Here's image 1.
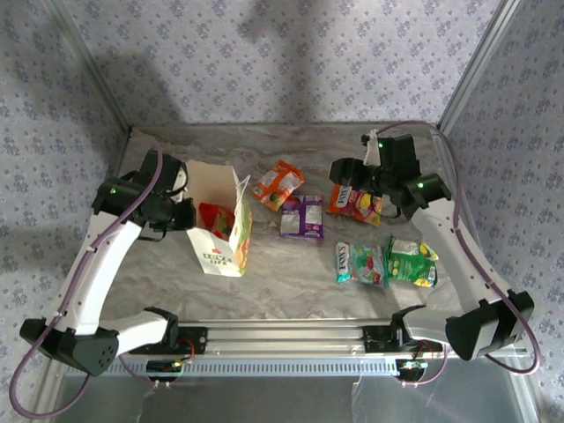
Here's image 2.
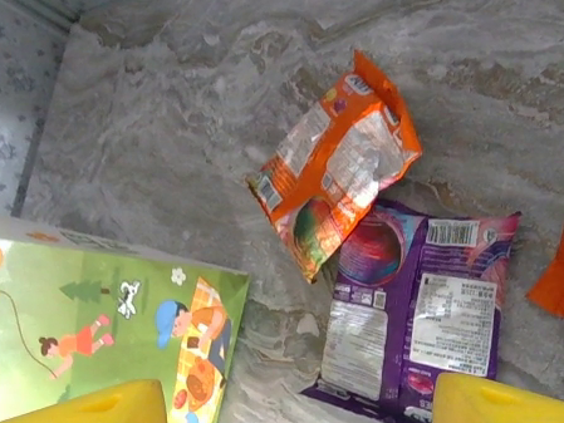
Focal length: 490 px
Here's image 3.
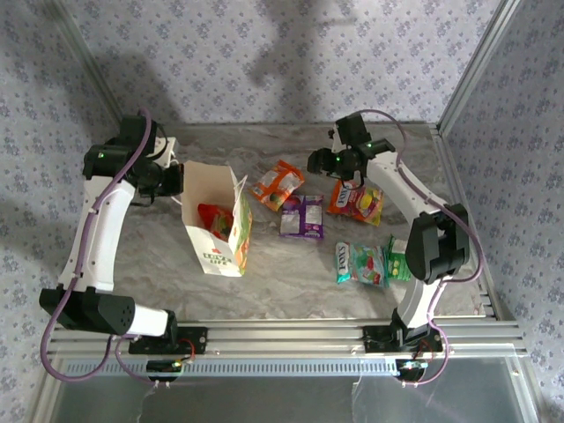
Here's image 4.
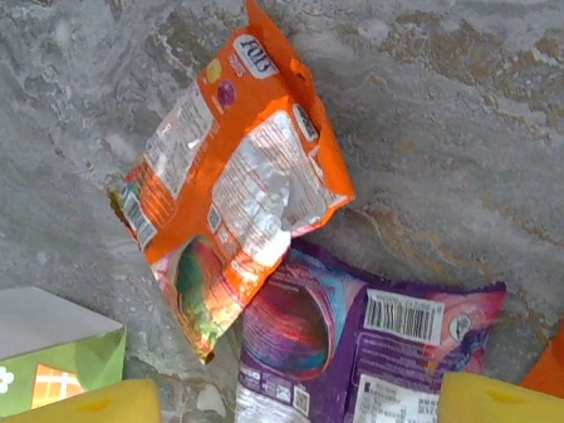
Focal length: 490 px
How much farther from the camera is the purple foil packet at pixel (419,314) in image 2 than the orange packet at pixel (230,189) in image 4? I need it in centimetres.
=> 8.2 cm.
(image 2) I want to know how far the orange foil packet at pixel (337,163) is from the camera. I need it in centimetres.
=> 37.9 cm.
